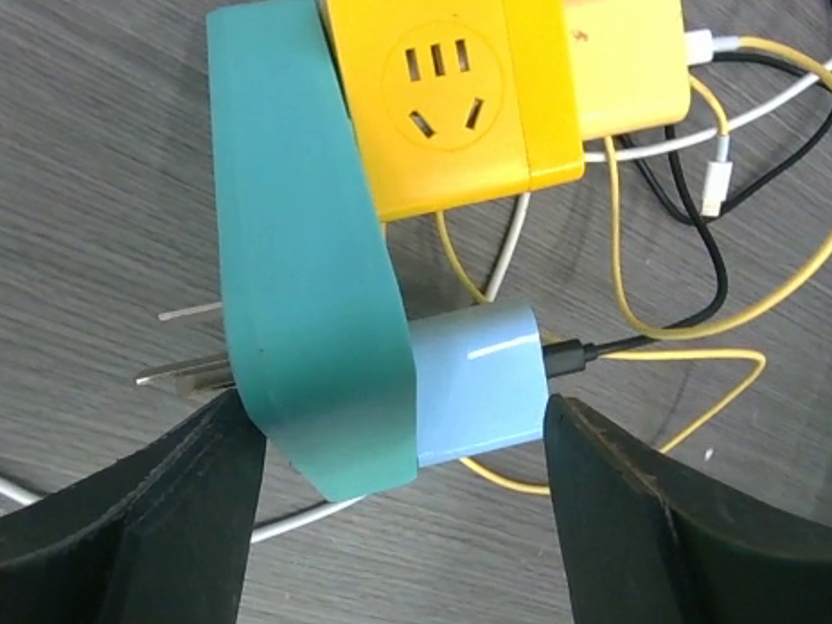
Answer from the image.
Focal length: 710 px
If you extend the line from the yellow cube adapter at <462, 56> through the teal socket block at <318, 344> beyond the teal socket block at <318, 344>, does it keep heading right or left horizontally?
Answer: Left.
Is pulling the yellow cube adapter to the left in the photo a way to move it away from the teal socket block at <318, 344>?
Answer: No.
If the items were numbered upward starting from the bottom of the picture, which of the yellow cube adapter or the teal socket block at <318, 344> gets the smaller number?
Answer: The teal socket block.
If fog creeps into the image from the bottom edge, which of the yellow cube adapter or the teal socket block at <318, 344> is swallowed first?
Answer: The teal socket block.
